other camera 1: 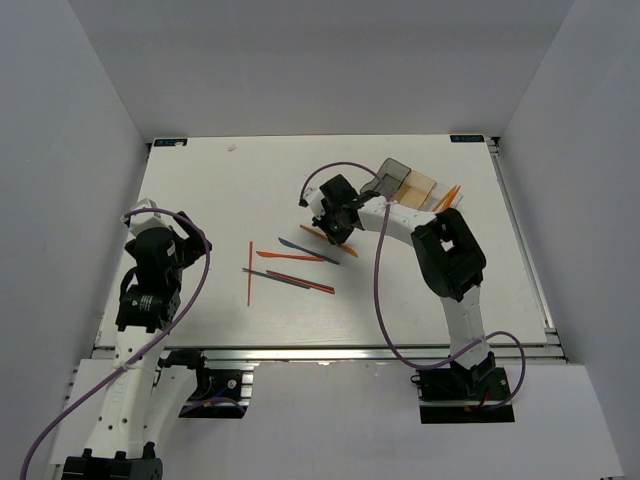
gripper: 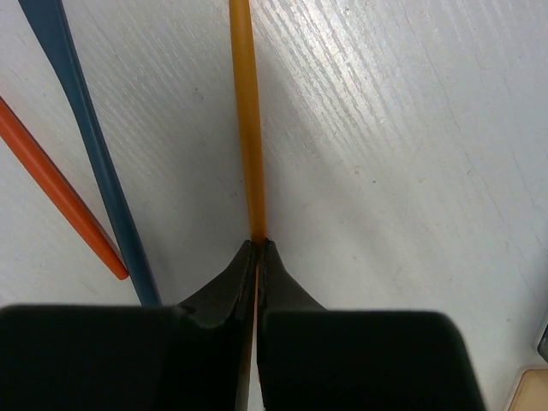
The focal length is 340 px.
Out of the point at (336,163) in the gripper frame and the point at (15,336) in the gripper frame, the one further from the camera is the point at (336,163) in the gripper frame.
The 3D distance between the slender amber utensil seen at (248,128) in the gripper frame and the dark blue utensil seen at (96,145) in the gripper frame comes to 5.9 cm.
